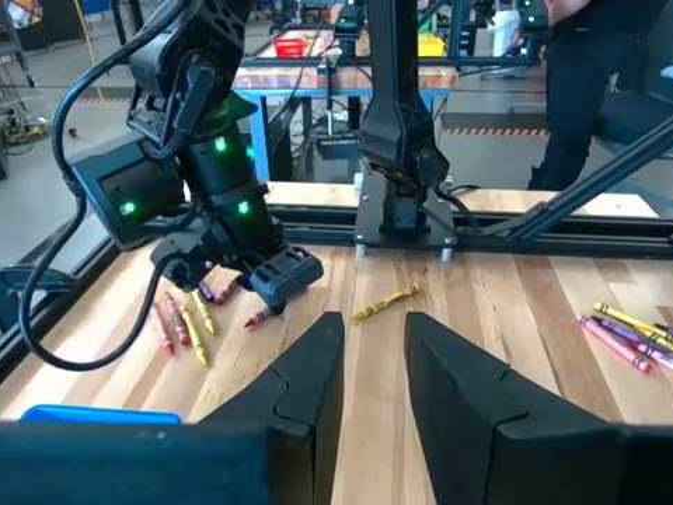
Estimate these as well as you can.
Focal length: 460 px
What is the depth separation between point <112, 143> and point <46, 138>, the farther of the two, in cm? Approx. 327.1 cm.
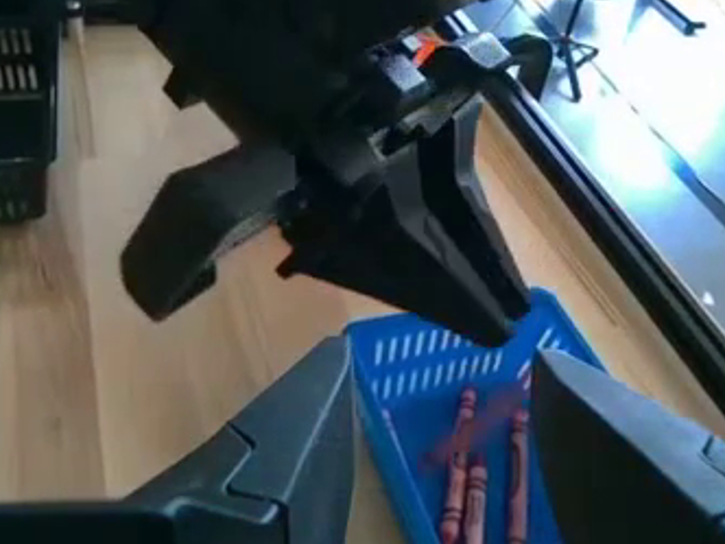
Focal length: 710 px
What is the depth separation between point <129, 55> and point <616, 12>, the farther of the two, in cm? Approx. 236.4 cm.
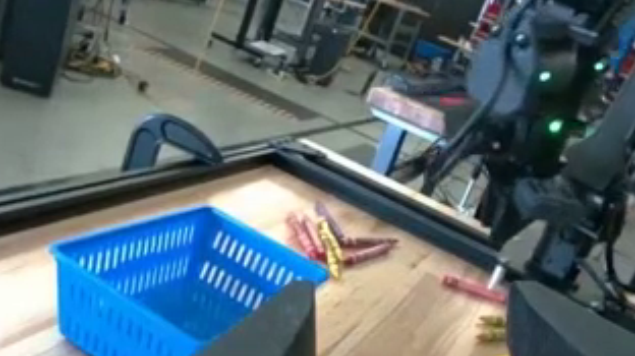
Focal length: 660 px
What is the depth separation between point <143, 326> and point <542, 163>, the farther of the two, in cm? Approx. 20.9 cm.
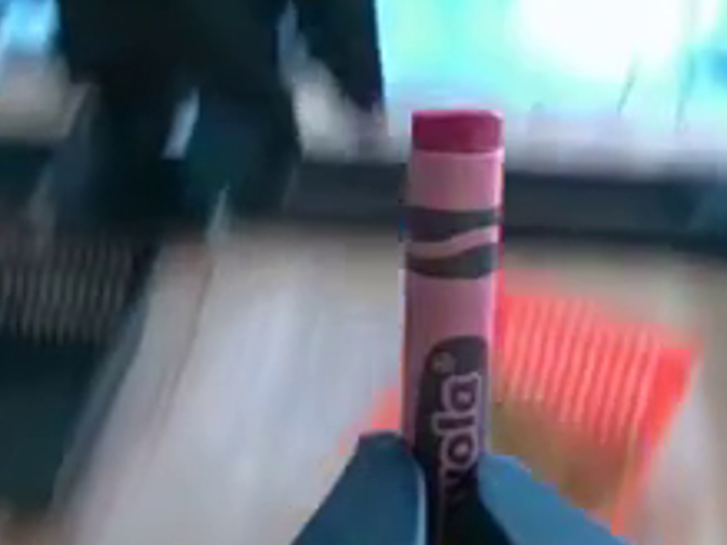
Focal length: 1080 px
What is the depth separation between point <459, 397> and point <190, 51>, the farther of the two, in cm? Approx. 14.8 cm.
